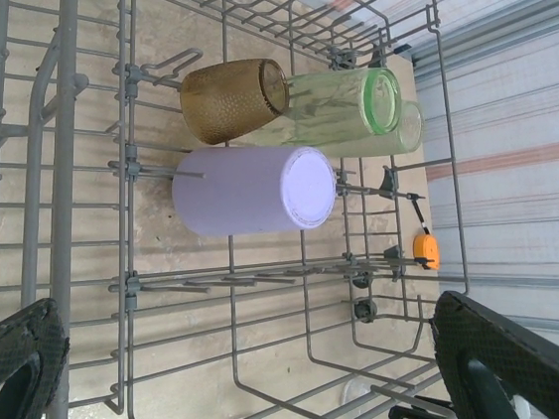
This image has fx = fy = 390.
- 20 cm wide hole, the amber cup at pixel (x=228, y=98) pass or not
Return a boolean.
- true
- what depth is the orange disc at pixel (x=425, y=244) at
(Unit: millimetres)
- Approximately 687 mm.
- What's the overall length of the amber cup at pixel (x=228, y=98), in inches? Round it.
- Maybe 4 in.
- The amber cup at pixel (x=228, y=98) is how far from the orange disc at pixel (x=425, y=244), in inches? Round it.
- 21 in or so.
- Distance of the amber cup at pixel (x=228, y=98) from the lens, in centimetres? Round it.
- It's 33 cm away.
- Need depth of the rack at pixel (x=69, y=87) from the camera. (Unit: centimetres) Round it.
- 11 cm from the camera.
